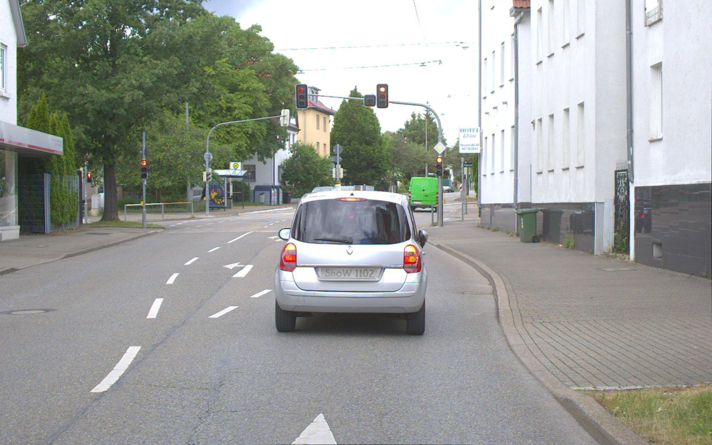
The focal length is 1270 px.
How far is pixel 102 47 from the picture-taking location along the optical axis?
60.0 metres

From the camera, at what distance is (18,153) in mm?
40214

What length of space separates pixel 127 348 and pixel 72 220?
3473cm

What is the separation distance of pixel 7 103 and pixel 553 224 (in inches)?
646

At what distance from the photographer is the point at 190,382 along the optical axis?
34.2 feet

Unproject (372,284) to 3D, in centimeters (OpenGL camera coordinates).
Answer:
(19, -68, -1305)

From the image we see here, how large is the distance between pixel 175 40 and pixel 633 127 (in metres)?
31.6

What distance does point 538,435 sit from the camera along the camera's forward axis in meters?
8.24

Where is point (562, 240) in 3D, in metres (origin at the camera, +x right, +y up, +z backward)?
(5.55, -0.60, -33.77)

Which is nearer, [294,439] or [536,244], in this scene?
[294,439]

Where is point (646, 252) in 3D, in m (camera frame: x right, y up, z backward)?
(5.74, -0.68, -24.89)

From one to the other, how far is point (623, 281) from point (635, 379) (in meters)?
10.5

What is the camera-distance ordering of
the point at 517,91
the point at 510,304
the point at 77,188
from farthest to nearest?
the point at 77,188, the point at 517,91, the point at 510,304

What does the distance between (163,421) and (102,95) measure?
155ft

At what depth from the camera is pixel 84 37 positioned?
54.8 m

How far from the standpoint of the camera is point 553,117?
35.1 metres

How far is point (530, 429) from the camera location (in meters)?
8.51

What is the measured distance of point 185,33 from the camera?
183ft

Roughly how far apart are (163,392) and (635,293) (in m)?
10.3

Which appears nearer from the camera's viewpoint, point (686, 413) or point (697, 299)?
point (686, 413)

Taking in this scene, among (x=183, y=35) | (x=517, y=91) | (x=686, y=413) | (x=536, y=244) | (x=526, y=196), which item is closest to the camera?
(x=686, y=413)

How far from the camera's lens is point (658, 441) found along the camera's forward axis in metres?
7.64
